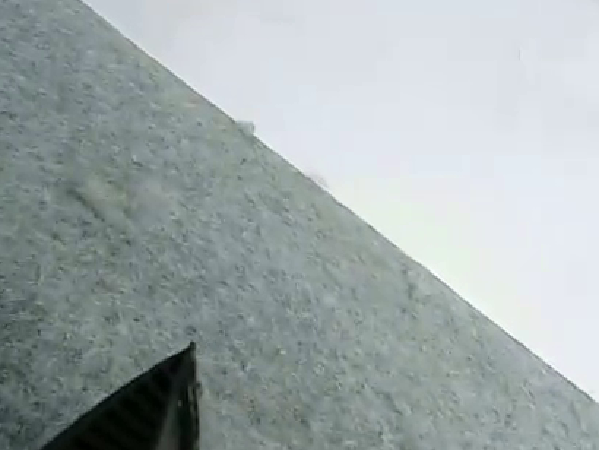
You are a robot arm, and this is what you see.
The picture puts point (3, 301) at a depth of nine inches.
Taking depth into account, point (3, 301) and point (211, 358) are four inches apart.
From the viewpoint, point (569, 295) is farther than point (211, 358) by approximately eight inches.
